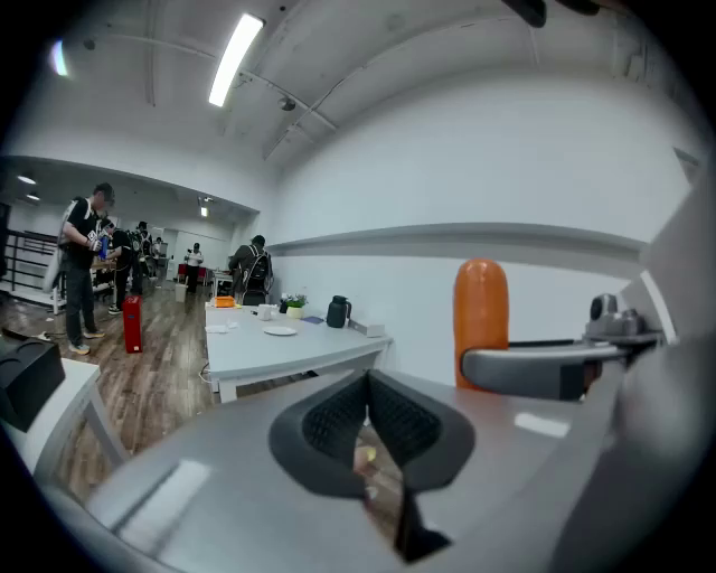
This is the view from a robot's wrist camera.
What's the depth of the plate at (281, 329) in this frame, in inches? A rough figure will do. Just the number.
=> 33
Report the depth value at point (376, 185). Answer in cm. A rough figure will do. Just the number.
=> 120
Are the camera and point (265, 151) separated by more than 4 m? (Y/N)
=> N.
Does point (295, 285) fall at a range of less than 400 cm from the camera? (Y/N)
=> Y.
